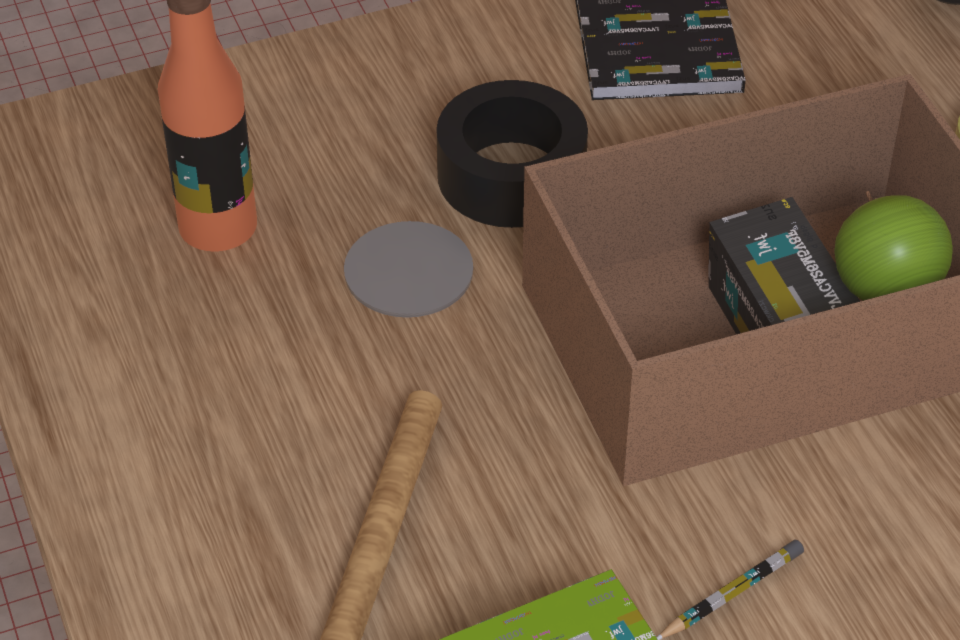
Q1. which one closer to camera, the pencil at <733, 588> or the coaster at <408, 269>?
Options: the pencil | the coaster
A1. the pencil

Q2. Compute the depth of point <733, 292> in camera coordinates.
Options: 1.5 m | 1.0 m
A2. 1.5 m

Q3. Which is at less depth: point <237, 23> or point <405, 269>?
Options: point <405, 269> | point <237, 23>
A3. point <405, 269>

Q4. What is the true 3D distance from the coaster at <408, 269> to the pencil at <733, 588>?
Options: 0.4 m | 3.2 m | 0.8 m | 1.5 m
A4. 0.4 m

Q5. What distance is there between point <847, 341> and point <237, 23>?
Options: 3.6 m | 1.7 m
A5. 1.7 m

